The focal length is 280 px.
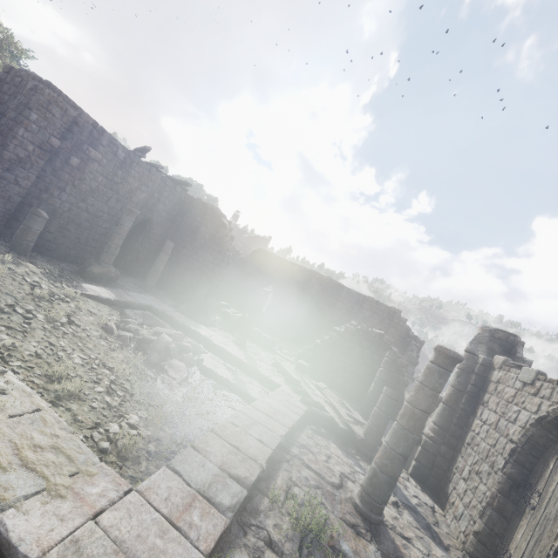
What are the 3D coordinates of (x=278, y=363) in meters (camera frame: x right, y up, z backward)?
(-0.02, -3.79, -12.58)

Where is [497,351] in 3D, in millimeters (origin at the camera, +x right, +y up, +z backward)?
(7810, -2603, -9977)

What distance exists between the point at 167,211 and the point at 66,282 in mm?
10869

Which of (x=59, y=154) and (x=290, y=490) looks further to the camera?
(x=59, y=154)

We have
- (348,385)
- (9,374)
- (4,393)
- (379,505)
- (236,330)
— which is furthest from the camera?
(236,330)

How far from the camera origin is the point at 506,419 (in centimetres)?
724

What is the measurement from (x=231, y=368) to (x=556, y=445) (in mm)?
9510

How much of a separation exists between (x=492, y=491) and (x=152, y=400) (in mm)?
8141

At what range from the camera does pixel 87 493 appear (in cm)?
332

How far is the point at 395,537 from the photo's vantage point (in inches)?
225

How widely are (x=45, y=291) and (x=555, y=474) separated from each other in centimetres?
1296

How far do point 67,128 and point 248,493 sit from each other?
15571 mm

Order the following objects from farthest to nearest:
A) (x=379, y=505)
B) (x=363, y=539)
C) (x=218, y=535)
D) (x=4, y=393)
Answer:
(x=379, y=505) → (x=363, y=539) → (x=4, y=393) → (x=218, y=535)

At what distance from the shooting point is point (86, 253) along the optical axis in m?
15.7

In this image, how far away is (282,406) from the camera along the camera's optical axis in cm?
847

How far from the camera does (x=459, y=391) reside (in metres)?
9.56

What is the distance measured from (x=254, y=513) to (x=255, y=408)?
292 cm

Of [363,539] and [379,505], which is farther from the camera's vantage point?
[379,505]

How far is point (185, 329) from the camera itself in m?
12.2

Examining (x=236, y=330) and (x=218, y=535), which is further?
(x=236, y=330)

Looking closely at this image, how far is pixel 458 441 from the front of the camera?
29.5 ft

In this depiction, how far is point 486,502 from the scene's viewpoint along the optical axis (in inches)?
253

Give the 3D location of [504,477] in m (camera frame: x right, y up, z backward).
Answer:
(5.16, -4.54, -6.38)
